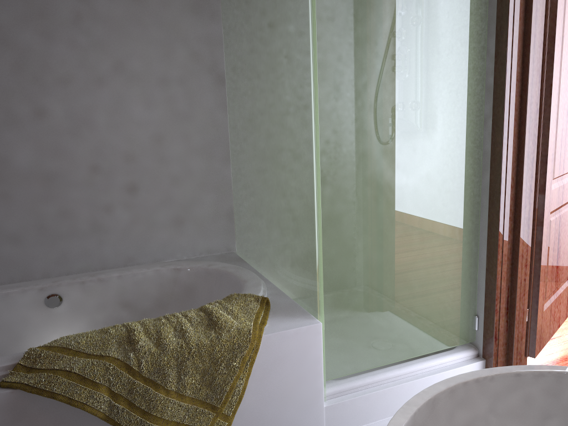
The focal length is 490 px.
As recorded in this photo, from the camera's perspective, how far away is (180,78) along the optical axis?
2.41m

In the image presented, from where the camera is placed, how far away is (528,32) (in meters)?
1.78

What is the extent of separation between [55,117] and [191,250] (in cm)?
91

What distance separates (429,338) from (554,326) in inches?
27.2

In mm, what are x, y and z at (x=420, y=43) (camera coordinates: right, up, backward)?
(484, 602, -1748)

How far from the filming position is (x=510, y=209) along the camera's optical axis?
191 centimetres

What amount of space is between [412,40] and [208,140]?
1166 millimetres

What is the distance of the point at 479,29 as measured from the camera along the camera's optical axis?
184cm

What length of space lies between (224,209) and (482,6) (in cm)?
151

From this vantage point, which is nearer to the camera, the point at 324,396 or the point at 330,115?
the point at 330,115

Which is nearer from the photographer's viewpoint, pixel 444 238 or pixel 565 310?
pixel 444 238

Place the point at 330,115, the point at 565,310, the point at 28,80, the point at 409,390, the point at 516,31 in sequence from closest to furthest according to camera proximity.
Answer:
the point at 330,115
the point at 516,31
the point at 409,390
the point at 28,80
the point at 565,310

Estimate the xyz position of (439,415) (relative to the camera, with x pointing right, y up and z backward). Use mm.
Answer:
(168, -219, -534)

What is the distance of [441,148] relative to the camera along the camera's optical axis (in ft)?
6.10

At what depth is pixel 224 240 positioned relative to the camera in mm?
2633

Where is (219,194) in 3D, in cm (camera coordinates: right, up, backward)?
(-34, 10, -258)

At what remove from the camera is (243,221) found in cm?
249

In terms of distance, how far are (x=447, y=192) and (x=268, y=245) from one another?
2.58 feet

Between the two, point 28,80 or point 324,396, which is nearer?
point 324,396

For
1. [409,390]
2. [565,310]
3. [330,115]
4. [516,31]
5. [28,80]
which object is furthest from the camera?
[565,310]

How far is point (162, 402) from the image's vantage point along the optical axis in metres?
1.48

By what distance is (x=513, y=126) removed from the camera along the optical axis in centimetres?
185

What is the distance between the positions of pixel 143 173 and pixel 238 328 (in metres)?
1.12
